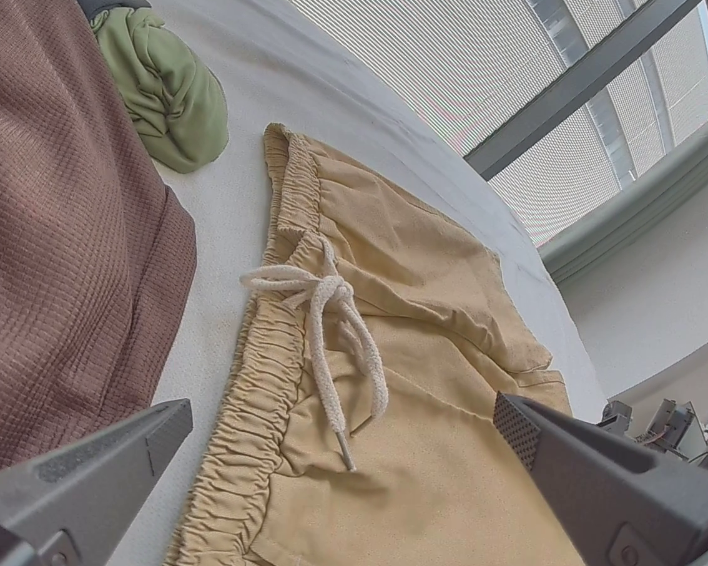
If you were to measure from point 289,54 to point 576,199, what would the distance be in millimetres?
1743

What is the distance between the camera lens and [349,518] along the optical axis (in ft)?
0.48

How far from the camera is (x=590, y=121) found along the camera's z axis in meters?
1.19

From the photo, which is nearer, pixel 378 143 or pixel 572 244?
pixel 378 143

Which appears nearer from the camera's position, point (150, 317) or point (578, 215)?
point (150, 317)

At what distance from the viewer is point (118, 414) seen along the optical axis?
0.305 feet

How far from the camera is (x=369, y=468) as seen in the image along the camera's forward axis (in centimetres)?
16.5

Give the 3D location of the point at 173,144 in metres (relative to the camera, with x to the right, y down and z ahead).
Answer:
(-0.111, -0.084, 0.171)

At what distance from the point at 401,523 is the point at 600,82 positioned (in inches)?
64.27

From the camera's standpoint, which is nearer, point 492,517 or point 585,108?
point 492,517

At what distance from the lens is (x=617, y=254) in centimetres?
172.3

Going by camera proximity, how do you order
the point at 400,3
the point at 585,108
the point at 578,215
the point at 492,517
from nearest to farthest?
the point at 492,517 → the point at 400,3 → the point at 585,108 → the point at 578,215

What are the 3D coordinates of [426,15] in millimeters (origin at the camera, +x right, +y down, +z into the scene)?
(275, -940, 910)

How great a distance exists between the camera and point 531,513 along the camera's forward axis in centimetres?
26.4

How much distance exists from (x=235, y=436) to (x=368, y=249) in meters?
0.16

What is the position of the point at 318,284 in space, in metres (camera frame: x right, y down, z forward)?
(-0.018, 0.001, 0.167)

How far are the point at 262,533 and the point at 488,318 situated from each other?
25.8 cm

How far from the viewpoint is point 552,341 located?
2.124 ft

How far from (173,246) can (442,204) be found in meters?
0.47

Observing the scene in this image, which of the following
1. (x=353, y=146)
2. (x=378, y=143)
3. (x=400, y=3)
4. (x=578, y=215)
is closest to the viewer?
(x=353, y=146)

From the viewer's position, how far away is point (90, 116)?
0.11 metres

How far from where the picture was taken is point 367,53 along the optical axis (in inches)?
39.77

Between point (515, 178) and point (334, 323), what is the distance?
155.5cm
